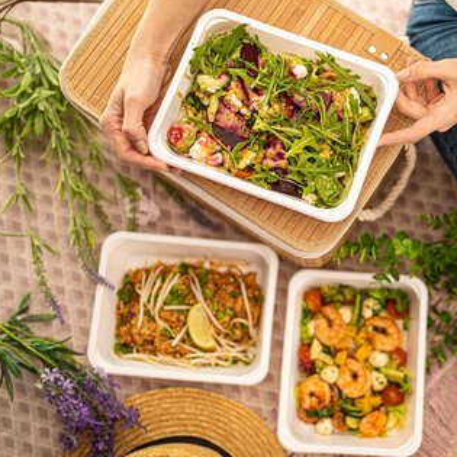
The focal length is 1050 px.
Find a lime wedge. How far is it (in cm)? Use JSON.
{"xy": [200, 328], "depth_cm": 119.7}
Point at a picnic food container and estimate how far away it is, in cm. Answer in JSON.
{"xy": [276, 47], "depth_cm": 103.0}
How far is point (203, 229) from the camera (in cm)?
127.7
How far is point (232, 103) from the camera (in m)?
0.984
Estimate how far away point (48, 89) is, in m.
1.191
